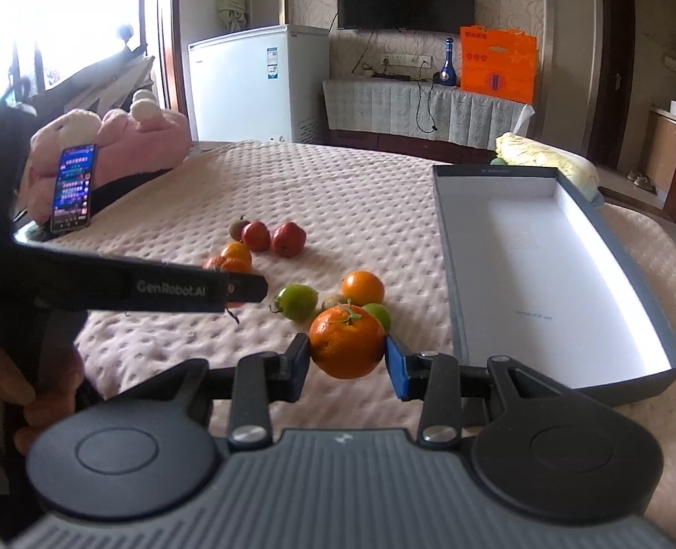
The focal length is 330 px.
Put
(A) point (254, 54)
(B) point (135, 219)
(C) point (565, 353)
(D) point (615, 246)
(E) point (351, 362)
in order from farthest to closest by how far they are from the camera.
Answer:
(A) point (254, 54) → (B) point (135, 219) → (D) point (615, 246) → (C) point (565, 353) → (E) point (351, 362)

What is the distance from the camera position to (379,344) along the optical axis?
13.8 centimetres

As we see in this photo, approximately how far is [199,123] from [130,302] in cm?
235.6

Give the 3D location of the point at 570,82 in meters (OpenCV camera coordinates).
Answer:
(1.440, -1.176, 1.351)

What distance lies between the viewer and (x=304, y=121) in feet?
6.139

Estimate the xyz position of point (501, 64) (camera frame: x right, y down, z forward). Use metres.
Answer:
(0.831, -1.067, 1.246)

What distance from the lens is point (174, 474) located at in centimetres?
4.3

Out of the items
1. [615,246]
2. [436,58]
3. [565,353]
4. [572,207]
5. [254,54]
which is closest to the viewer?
[565,353]

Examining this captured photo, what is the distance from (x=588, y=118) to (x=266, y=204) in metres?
2.149

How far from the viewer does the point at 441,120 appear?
1580 millimetres

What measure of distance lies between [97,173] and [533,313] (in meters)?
0.642

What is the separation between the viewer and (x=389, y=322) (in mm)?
231

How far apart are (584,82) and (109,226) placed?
2.357 meters

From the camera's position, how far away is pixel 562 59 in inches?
50.83

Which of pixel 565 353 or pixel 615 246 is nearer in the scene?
pixel 565 353

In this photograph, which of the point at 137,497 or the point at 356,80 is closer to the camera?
the point at 137,497

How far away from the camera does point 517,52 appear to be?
114.9 centimetres

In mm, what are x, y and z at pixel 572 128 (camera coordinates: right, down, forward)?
(1504, -925, 1515)

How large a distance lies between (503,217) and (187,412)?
1.199 ft

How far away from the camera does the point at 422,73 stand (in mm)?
1802

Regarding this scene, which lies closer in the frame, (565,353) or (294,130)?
(565,353)

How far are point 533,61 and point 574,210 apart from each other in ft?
4.784

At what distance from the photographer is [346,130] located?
6.169ft
